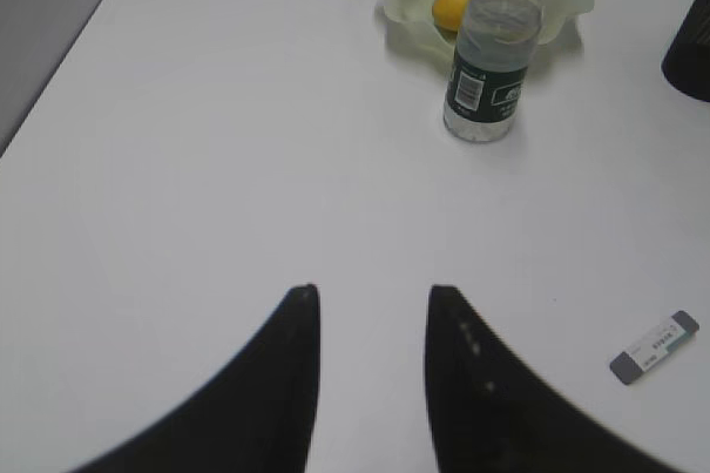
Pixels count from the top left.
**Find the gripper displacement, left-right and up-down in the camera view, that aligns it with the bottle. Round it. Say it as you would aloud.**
nine centimetres to the right, one centimetre up

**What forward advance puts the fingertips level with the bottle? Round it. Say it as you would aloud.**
thirty-two centimetres

